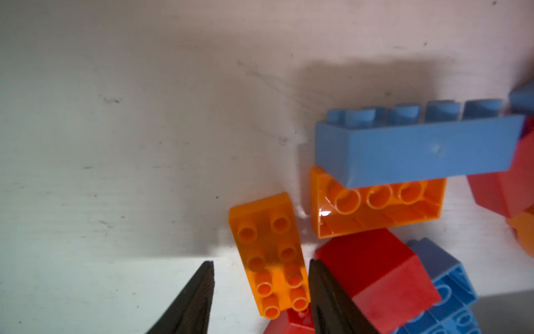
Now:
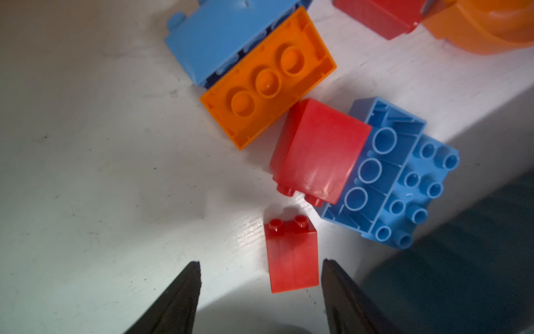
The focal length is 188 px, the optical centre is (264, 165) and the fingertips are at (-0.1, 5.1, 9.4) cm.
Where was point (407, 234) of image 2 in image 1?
out of view
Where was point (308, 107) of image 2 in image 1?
[410, 259]
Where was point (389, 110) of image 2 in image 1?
[460, 276]
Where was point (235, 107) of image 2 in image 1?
[338, 198]
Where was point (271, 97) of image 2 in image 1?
[374, 208]
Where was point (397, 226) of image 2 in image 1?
out of view
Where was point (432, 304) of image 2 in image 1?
out of view
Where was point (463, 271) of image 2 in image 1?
out of view
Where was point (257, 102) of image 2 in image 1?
[359, 204]
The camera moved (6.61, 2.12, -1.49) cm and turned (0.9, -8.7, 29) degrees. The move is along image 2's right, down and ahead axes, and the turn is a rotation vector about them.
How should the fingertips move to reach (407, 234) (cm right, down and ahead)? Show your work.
Same point in image 1: out of view, so can't triangulate
Estimated depth ≈ 11.0 cm
Right of the camera ≈ 8.4 cm
Down from the camera ≈ 3.8 cm
Offset = (right, down, depth) - fingertips = (8.4, 3.8, 11.0) - (-0.1, 5.1, 9.4) = (8.5, -1.3, 1.6) cm
Between the fingers? no
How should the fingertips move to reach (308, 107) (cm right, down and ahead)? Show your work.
Same point in image 1: (410, 259)
Lens distortion: small
Corrected for the turn = (410, 259) rotated by (-0.9, 8.7, -29) degrees = (498, 174)
Shift in x = 498 - 308 = 190 px
Pixels from centre = 498 - 264 = 234 px
Depth = (focal length * move right - pixels from centre * move ahead) / shift = (188 * 6.61 - 234 * (-1.49)) / 190 = (1242.68 - (-348.66)) / 190 = 1591.34 / 190 = 8.4 cm
Right of the camera ≈ 2.0 cm
Down from the camera ≈ -2.4 cm
Offset = (right, down, depth) - fingertips = (2.0, -2.4, 8.4) - (-0.1, 5.1, 9.4) = (2.1, -7.5, -1.0) cm
Between the fingers? no
